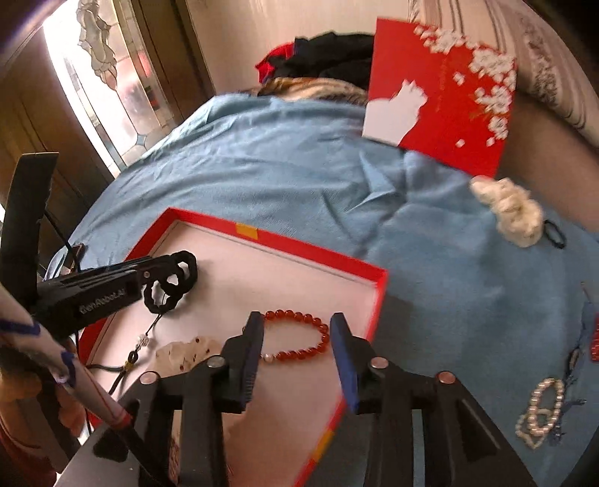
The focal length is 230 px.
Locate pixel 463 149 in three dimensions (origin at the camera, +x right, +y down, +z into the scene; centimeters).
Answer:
(25.5, -16.6, 25.2)

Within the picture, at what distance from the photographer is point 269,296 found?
0.649 feet

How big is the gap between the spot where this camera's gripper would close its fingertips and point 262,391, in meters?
0.073

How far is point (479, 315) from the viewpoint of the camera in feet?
0.507

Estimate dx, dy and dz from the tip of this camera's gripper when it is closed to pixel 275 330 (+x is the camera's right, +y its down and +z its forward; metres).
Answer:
(-0.018, 0.022, 0.050)

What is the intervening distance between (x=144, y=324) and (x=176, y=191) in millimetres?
218

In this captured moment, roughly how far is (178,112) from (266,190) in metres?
0.857

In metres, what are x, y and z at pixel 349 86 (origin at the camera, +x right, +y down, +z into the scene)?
(0.115, -0.370, 0.384)

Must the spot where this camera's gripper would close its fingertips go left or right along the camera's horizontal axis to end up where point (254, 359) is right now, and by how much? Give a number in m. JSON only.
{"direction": "left", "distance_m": 0.018}

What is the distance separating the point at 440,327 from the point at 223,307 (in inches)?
7.52

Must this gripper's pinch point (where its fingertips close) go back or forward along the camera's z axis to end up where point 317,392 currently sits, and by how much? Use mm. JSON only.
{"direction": "forward", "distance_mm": 19}

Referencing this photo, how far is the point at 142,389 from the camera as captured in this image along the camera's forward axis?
0.053m

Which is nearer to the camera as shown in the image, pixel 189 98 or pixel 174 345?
pixel 174 345

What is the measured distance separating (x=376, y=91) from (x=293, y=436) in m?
0.440

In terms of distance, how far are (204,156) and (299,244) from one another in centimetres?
31.2

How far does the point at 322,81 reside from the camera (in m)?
0.398

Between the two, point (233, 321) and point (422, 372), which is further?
point (233, 321)

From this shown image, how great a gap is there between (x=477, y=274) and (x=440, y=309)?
2.37 inches

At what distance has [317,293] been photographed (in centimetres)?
19.4

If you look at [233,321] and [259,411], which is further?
[233,321]

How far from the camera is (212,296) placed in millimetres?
204

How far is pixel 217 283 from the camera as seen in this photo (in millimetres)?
211

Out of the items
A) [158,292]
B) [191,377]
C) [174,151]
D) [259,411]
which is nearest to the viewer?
[191,377]

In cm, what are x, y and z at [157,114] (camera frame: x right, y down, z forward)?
(-56.8, -58.7, 67.5)

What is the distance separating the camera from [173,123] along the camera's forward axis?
0.758 m

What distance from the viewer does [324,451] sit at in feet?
0.404

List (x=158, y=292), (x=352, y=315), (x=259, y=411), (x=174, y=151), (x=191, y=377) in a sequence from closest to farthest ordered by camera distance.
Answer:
(x=191, y=377) → (x=259, y=411) → (x=352, y=315) → (x=158, y=292) → (x=174, y=151)
